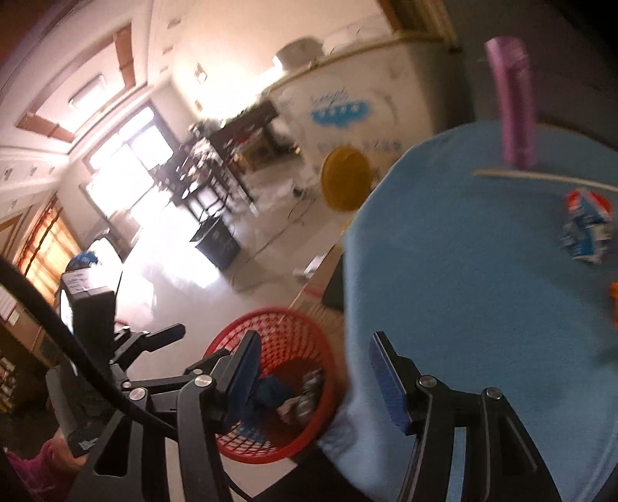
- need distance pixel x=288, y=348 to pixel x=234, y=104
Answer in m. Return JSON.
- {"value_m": 3.52}
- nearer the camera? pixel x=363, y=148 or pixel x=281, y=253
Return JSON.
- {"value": "pixel x=363, y=148"}
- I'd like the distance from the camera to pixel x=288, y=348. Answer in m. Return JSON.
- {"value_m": 0.39}
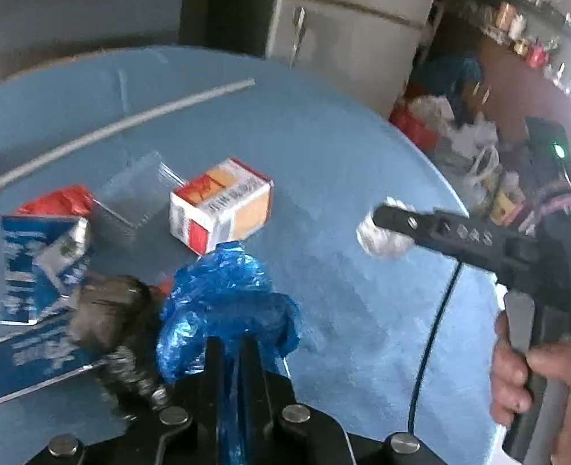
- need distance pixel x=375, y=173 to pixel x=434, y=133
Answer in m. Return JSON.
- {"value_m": 0.91}
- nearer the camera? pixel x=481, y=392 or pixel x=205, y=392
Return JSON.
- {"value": "pixel x=205, y=392"}
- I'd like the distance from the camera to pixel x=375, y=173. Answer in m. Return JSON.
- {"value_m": 0.45}
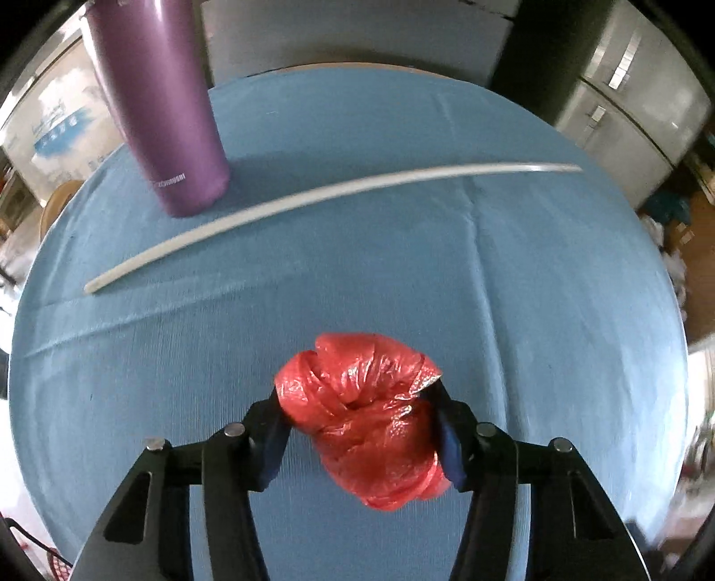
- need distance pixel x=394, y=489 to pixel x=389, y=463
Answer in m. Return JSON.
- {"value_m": 0.01}
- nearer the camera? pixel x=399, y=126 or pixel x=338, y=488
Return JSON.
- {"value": "pixel x=338, y=488"}
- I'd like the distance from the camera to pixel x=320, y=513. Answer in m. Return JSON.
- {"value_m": 0.10}
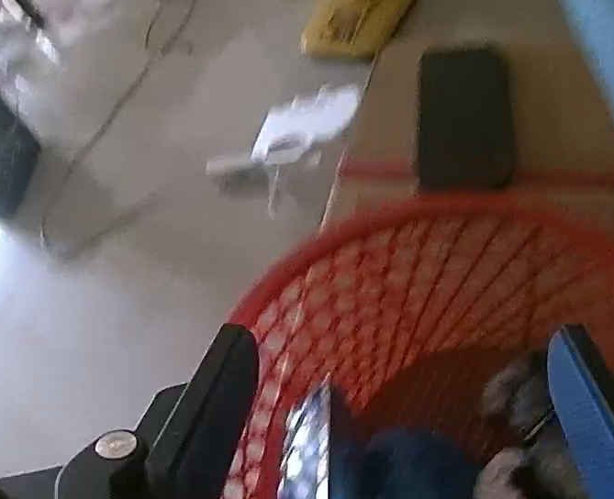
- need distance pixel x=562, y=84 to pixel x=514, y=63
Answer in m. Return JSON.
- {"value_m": 0.05}
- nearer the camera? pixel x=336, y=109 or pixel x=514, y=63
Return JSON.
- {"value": "pixel x=514, y=63"}
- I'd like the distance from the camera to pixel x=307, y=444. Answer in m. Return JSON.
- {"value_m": 0.26}
